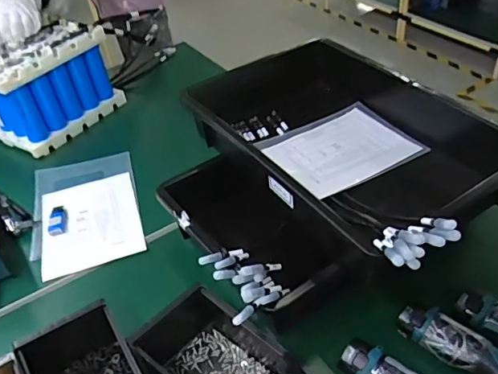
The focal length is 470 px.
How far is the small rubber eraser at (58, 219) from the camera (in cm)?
75.9
